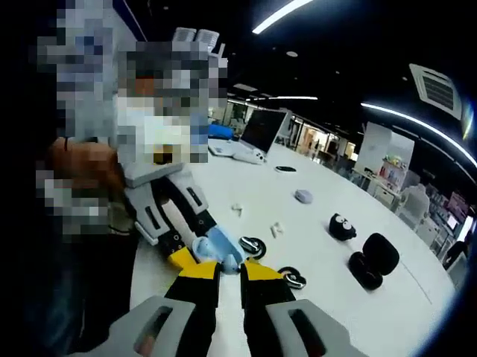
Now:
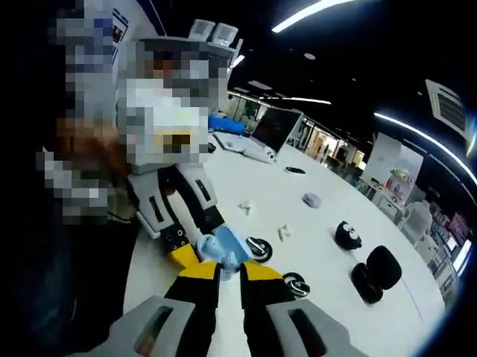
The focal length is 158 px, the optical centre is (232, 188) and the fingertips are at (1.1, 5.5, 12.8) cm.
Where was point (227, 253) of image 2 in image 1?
[226, 255]
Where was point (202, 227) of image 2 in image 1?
[196, 231]
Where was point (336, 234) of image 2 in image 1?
[329, 227]
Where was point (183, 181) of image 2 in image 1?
[175, 189]
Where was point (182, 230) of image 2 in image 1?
[178, 235]
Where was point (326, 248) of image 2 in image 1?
[320, 241]
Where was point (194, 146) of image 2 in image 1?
[185, 155]
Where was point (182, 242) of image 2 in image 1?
[179, 246]
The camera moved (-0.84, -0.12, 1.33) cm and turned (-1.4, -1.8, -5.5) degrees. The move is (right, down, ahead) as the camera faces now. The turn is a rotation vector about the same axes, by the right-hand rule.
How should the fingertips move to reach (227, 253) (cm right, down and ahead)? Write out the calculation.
In image 1: (226, 255)
Lens distortion: small
Corrected for the turn = (226, 255) rotated by (1.4, 1.8, 5.5) degrees = (225, 250)
Shift in y = 250 - 253 = -3 px, too small to triangulate
Depth by eye ≈ 13.9 cm
Right of the camera ≈ -0.5 cm
Down from the camera ≈ 6.1 cm
From the fingertips = (right, down, depth) - fingertips = (-0.5, 6.1, 13.9) - (1.1, 5.5, 12.8) = (-1.6, 0.6, 1.1) cm
Would closing now pinch that exact spot? maybe
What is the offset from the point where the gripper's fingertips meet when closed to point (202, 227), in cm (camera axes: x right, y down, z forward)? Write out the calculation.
In image 1: (196, 231)
Lens distortion: small
Corrected for the turn = (196, 231) rotated by (1.4, 1.8, 5.5) degrees = (198, 223)
Shift in x = 198 - 202 = -4 px, too small to triangulate
Depth by eye ≈ 16.6 cm
Right of the camera ≈ -3.3 cm
Down from the camera ≈ 4.3 cm
From the fingertips = (right, down, depth) - fingertips = (-3.3, 4.3, 16.6) - (1.1, 5.5, 12.8) = (-4.4, -1.2, 3.8) cm
Would closing now pinch that exact spot? no
